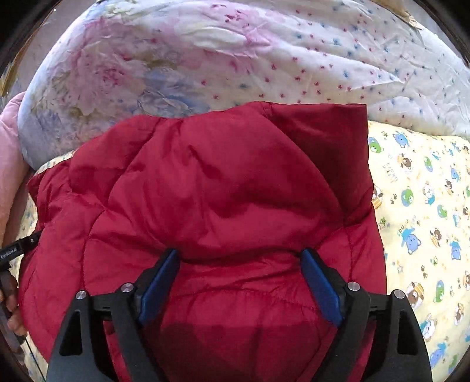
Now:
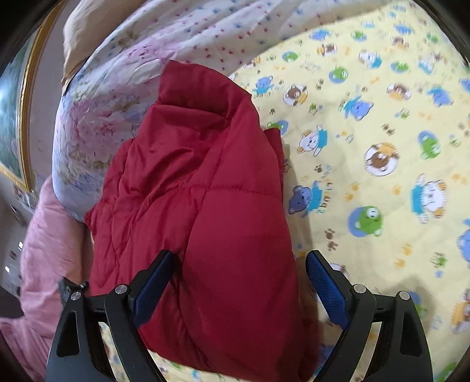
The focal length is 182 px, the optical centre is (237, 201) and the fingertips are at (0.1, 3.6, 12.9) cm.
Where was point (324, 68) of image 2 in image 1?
[400, 183]
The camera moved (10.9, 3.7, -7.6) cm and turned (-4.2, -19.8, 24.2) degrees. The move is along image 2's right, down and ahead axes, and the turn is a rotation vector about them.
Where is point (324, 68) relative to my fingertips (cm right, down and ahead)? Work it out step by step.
Same point in image 1: (400, 183)
Lens distortion: too large to triangulate
Estimated depth: about 15.5 cm
Right of the camera: about 10.4 cm
Down from the camera: about -15.8 cm
From the fingertips = (right, down, depth) - fingertips = (10.4, -15.8, 15.5) - (0.1, 3.6, 12.9) = (10.3, -19.4, 2.6) cm
Is that point where the fingertips would close? no
